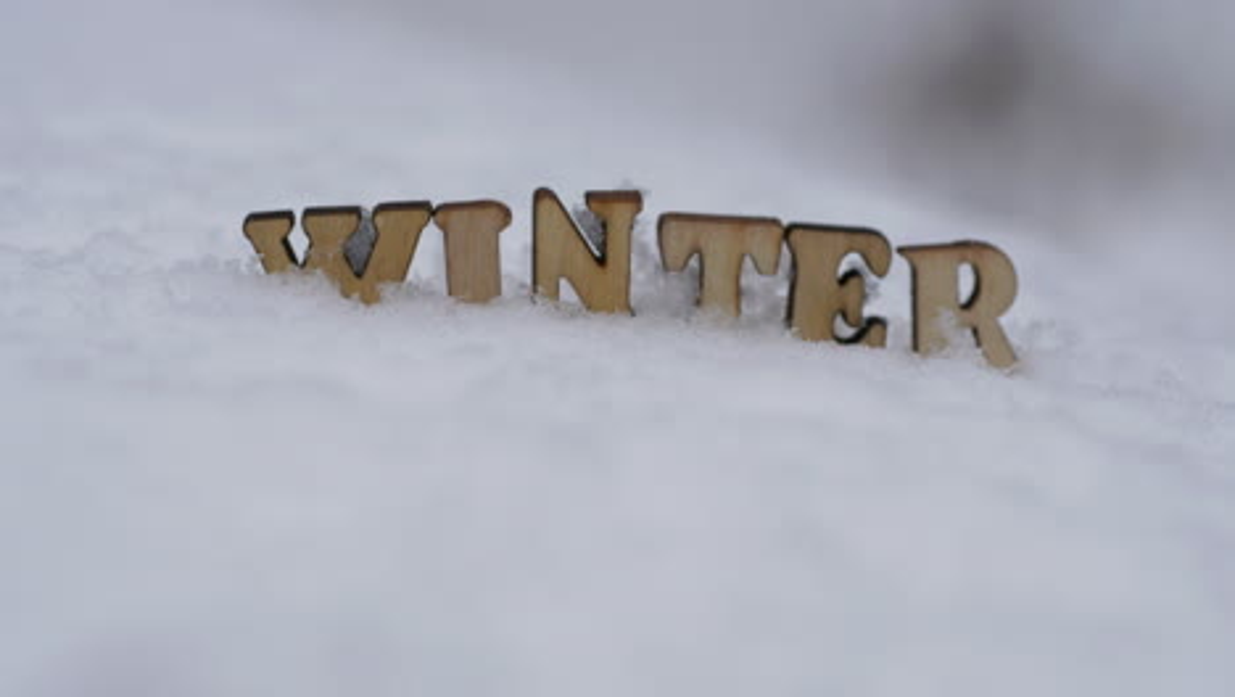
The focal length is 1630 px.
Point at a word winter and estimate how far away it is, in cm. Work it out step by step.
Position in the image: (679, 241)
Endpoints: (246, 225), (1012, 294)
Apparent size = √((1012 − 246)² + (294 − 225)²) = 769 px
Physical size ≈ 12.5 cm
Depth = focal length × physical size ÷ apparent size = 1630 × 12.5 ÷ 769 = 26.5 cm
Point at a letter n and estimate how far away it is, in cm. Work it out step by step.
Position in the image: (579, 254)
Endpoints: (587, 196), (592, 310)
Apparent size = √((592 − 587)² + (310 − 196)²) = 114 px
Physical size ≈ 1.9 cm
Depth = focal length × physical size ÷ apparent size = 1630 × 1.9 ÷ 114 = 27.2 cm
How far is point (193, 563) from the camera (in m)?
0.195
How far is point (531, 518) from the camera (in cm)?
20.4
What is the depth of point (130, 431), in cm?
21.4
